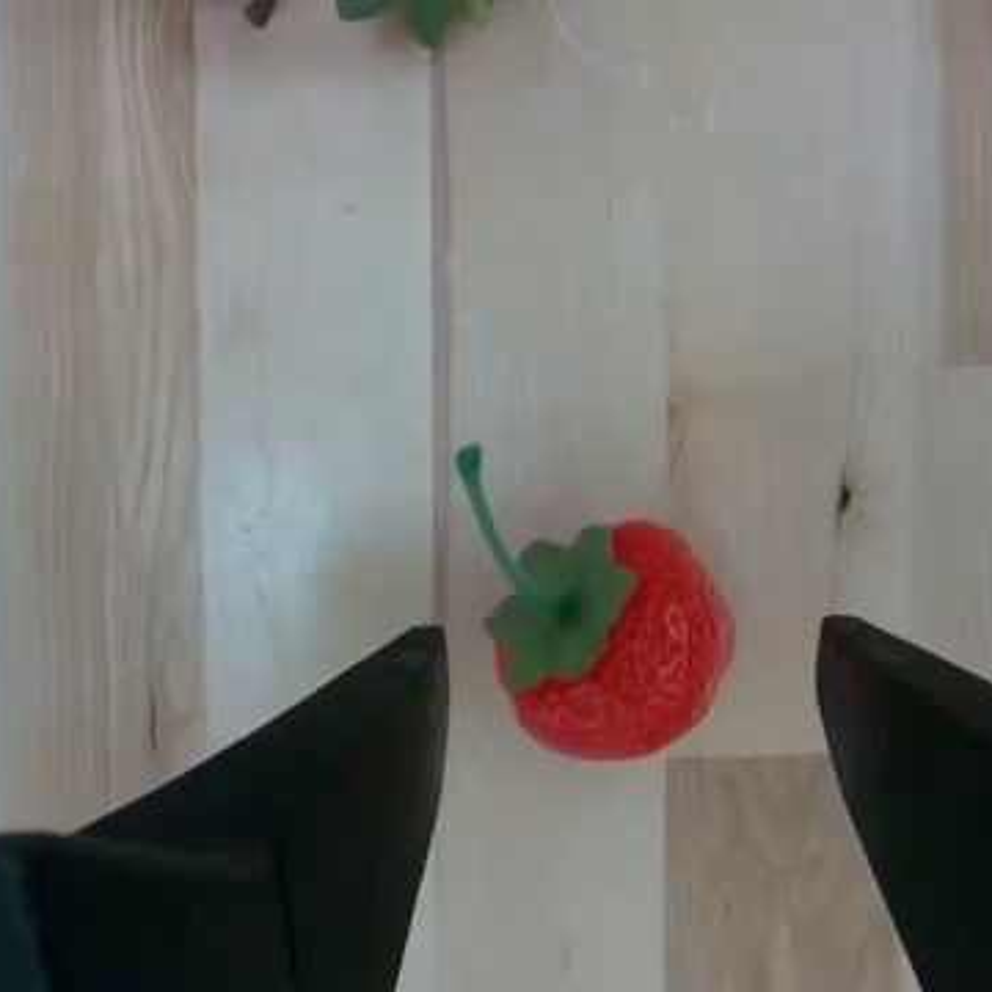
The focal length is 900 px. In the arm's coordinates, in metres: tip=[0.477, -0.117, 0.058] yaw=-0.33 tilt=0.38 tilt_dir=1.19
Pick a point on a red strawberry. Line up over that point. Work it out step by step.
Red strawberry: pixel (604, 640)
Where the gripper would land: (606, 628)
Offset right in the image ≈ 0.001 m
Offset up in the image ≈ -0.002 m
Image right, in the arm's axes = (cos(yaw), sin(yaw)) = (cos(-0.33), sin(-0.33)) = (0.946, -0.324)
Image up, in the arm's axes = (-sin(yaw), cos(yaw)) = (0.324, 0.946)
Move = offset right × image right + offset up × image up = 0.001 × (0.946, -0.324) + (-0.002) × (0.324, 0.946) = (0.000, -0.002) m
New position = tip + move = (0.477, -0.117) + (0.000, -0.002) = (0.477, -0.119) m
Distance to move = √(0.000² + (-0.002)²) = 0.002 m
Already lined up (within 0.02 m)? 0.002 < 0.02, so yes
